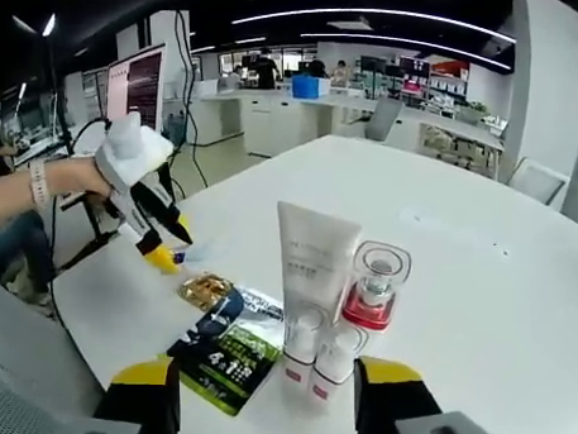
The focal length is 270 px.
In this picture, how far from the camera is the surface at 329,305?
roughly 0.184 m
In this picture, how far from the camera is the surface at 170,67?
roughly 3.241 m
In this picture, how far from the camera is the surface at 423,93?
roughly 3.902 m
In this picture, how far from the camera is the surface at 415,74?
roughly 3.781 m
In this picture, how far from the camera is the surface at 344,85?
roughly 5.045 m
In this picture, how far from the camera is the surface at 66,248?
roughly 1.268 m
